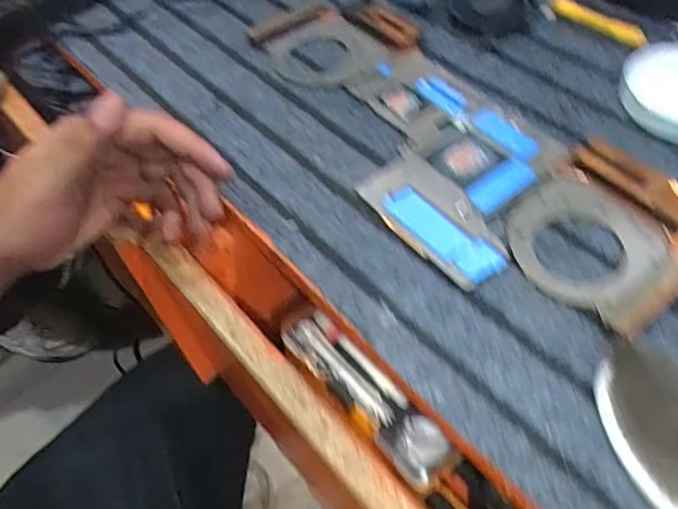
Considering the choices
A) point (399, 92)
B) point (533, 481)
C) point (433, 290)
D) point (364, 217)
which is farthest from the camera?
point (399, 92)

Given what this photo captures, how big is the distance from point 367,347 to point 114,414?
33.0cm

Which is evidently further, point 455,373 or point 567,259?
point 567,259

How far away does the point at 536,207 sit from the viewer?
1.086ft

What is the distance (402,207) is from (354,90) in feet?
0.37

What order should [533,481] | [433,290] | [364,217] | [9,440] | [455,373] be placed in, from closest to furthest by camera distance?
[533,481]
[455,373]
[433,290]
[364,217]
[9,440]

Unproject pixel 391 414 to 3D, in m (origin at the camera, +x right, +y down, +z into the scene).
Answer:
(0.035, 0.107, 0.376)

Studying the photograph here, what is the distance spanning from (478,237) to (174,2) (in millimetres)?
346

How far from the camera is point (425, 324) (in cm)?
29.5

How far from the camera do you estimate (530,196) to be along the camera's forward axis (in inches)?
13.17

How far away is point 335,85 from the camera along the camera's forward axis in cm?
41.7

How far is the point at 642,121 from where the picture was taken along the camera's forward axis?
36.8 centimetres

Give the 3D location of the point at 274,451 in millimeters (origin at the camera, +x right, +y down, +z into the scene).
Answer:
(-115, 353, 1015)

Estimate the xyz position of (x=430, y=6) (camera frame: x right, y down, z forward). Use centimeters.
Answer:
(7.7, -20.8, 47.3)

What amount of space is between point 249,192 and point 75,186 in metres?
0.10

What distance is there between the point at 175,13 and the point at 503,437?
1.436 feet

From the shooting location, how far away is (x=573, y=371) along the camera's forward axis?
0.892 feet

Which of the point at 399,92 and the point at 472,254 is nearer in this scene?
the point at 472,254

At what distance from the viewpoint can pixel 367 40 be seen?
1.417 ft

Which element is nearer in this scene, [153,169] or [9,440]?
[153,169]

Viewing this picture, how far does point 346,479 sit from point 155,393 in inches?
12.49

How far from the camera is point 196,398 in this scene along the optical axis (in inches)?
20.41

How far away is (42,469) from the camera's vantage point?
1.632ft
